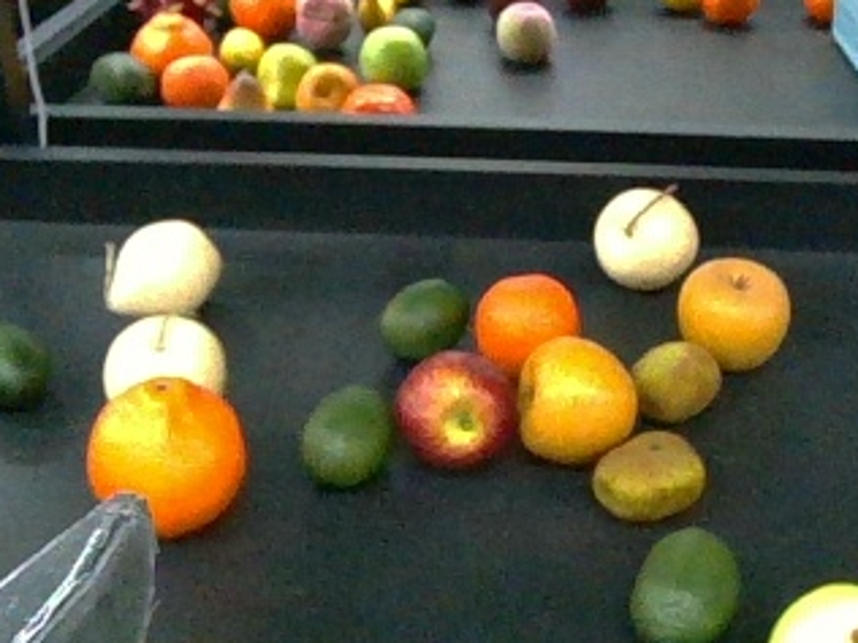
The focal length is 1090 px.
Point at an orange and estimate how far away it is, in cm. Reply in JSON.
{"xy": [166, 443], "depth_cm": 65.5}
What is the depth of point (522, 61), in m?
1.510
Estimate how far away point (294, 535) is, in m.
0.692
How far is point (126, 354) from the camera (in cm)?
75.3
